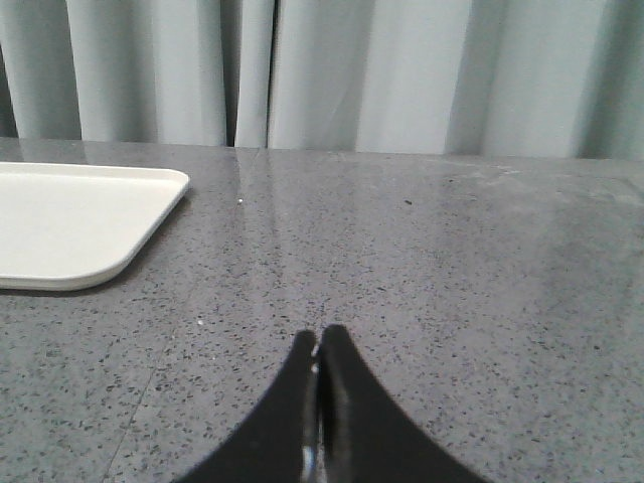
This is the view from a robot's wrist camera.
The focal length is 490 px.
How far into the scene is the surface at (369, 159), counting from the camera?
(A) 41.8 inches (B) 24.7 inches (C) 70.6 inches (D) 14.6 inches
B
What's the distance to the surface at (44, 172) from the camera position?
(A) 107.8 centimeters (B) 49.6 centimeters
B
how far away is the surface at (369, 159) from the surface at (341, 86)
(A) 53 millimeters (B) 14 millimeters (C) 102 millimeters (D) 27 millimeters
C
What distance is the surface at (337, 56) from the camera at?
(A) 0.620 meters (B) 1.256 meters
A
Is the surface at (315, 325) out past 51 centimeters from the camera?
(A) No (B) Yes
A
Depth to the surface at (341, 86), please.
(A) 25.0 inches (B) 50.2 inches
A
